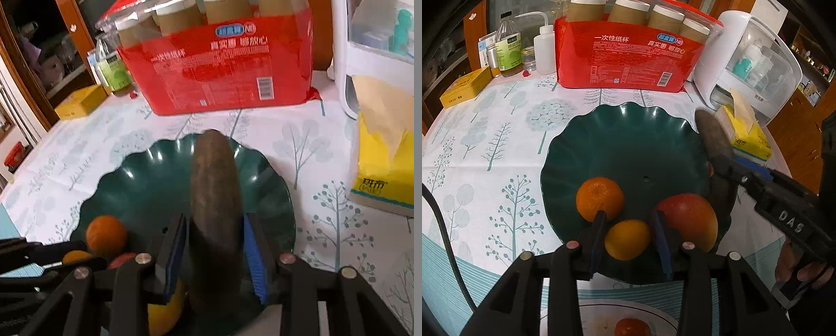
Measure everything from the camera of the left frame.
As the crow flies, the plate at (150,189) to the point at (109,199) is fifty-seven millimetres.
The long dark brown fruit at (215,202) appears at a camera distance of one hundred eighteen millimetres.
Measured in 3D, the distance from the point at (146,181) to the point at (92,212) is eighty-two millimetres.
The depth at the plate at (150,189) is two hundred fifty-four millimetres.
Measured from the camera, the orange at (106,235) is one hundred eighty-four millimetres away.
The point at (164,37) lies at roughly two hundred thirty-five millimetres from the camera.
